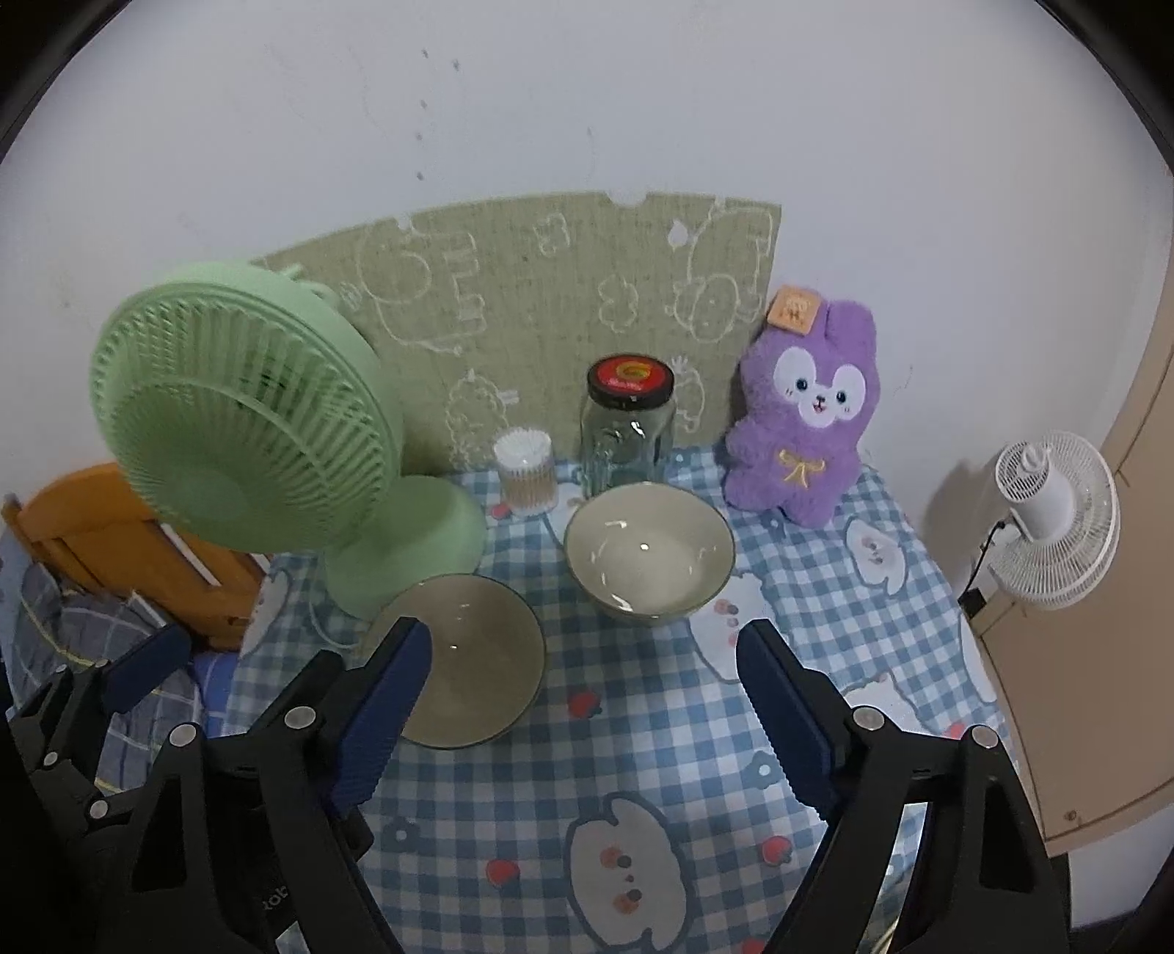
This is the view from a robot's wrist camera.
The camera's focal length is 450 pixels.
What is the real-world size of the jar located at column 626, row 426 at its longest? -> 11.1 centimetres
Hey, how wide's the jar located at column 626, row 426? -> 7.7 centimetres
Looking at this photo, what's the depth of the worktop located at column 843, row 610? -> 34.9 centimetres
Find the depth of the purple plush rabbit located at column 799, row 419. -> 35.8 centimetres
